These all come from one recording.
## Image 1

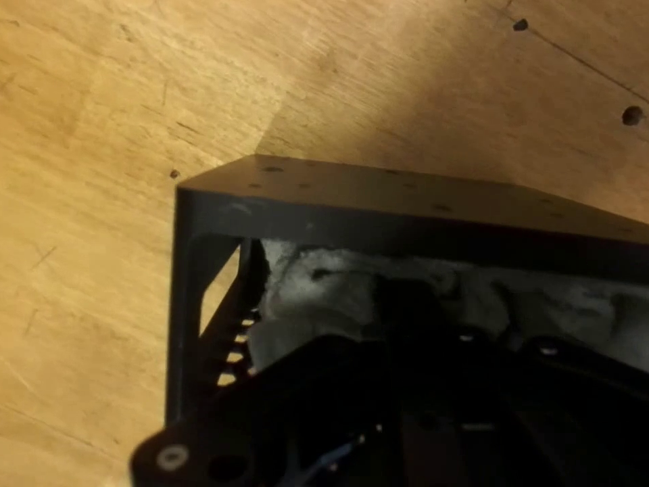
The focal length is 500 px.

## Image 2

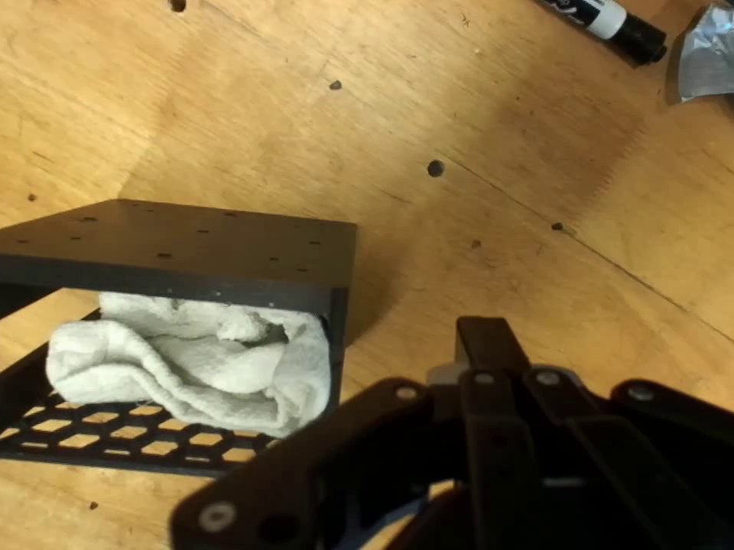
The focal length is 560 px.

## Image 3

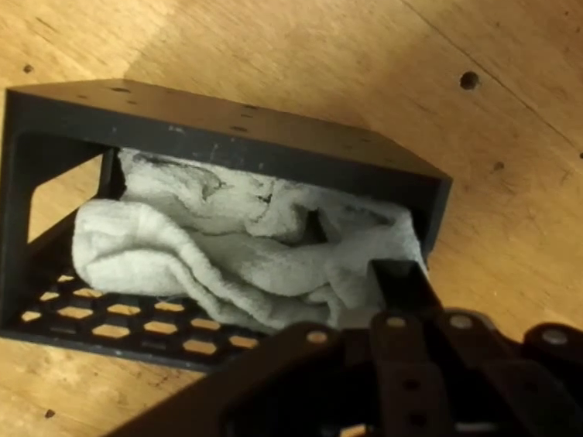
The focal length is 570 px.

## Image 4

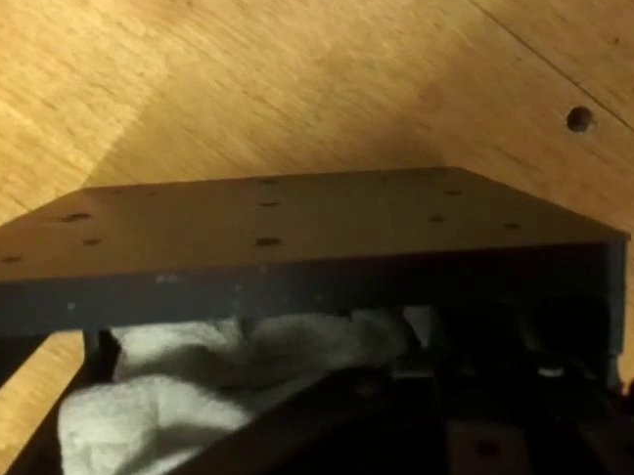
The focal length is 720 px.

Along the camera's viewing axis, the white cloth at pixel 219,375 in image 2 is 9.1 in out.
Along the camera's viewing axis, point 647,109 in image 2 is 11.9 in out.
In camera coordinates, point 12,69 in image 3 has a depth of 11.2 in.
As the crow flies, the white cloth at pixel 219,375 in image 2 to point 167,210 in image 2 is 4.2 in.
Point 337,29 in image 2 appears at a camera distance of 11.5 in.
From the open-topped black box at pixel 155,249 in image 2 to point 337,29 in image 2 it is 6.2 in.
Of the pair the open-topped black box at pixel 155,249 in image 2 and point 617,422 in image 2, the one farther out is the open-topped black box at pixel 155,249 in image 2.
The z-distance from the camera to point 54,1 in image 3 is 11.0 in.
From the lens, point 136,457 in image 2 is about 8.3 in away.
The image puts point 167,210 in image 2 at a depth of 11.5 in.
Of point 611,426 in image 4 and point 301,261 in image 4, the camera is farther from point 301,261 in image 4.
